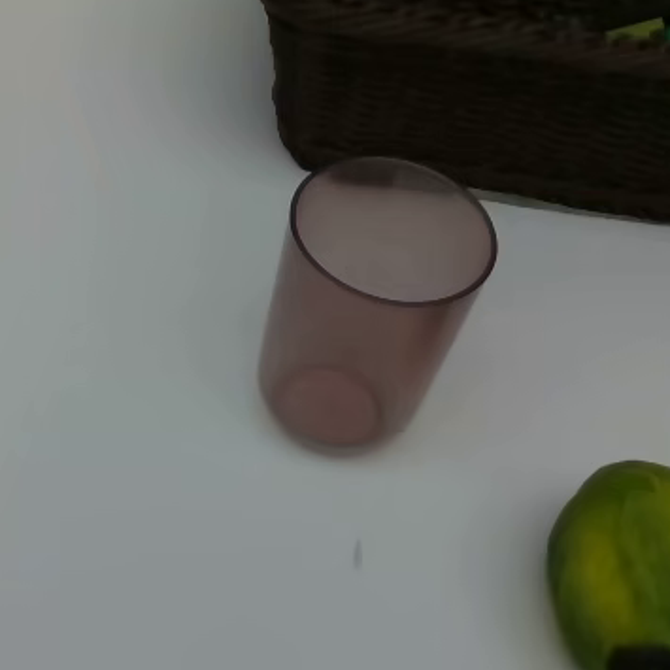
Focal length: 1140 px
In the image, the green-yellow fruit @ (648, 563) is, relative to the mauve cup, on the right.
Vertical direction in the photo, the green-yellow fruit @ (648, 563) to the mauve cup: up.
